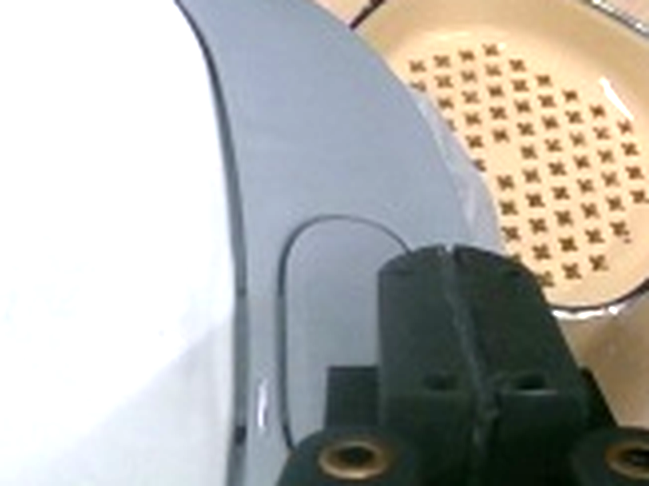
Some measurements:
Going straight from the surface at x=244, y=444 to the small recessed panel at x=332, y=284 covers 1in.
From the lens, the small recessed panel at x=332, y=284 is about 5in away.
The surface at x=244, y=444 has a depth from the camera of 4in.
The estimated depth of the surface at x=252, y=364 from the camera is 4in.
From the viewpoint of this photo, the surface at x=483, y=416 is 3in away.
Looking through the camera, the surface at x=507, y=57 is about 14in away.
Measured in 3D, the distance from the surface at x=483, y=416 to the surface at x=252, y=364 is 2in.
